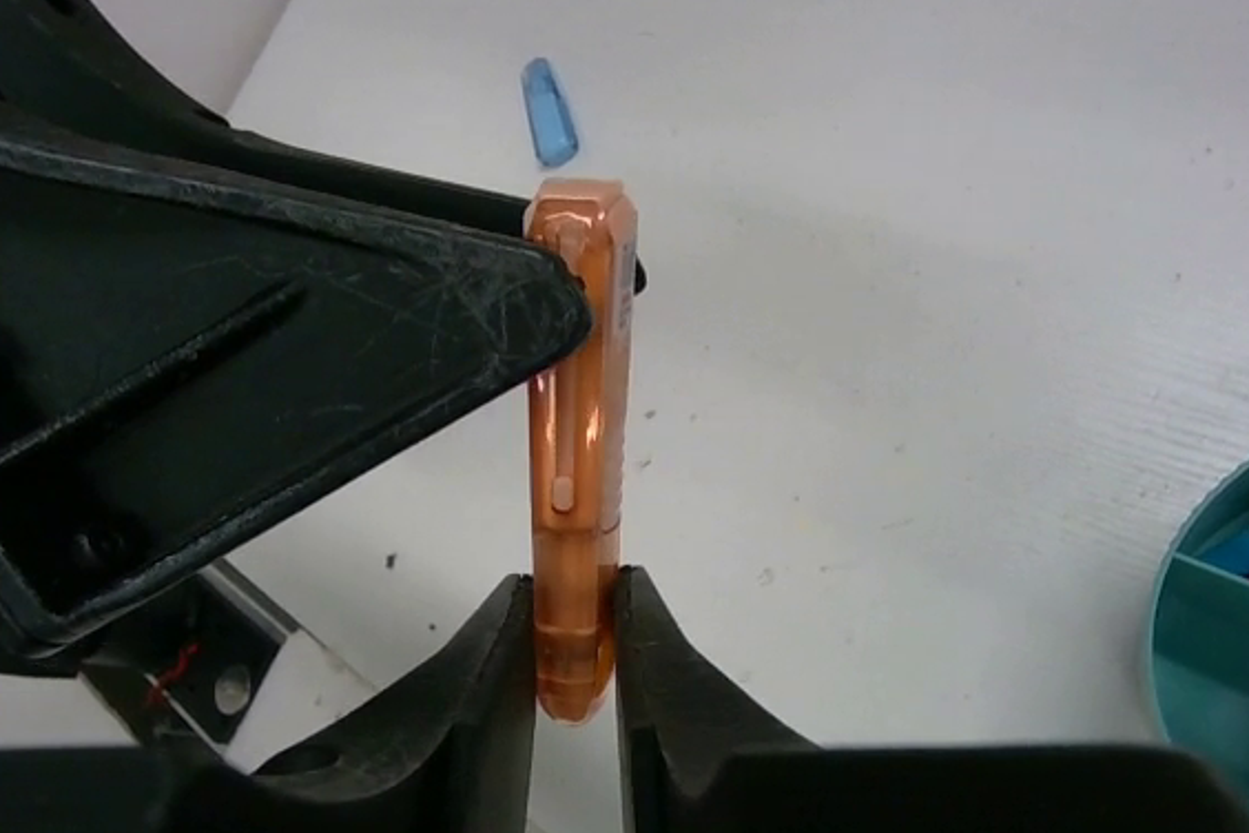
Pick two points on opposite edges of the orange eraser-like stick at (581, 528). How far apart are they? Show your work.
Physical size ≈ 7.9 cm
Edges: (581, 180), (581, 721)
Size in pixels = 721 - 180 = 541 px
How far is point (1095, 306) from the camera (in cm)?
37.0
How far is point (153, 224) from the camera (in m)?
0.106
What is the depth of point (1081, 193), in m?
0.385
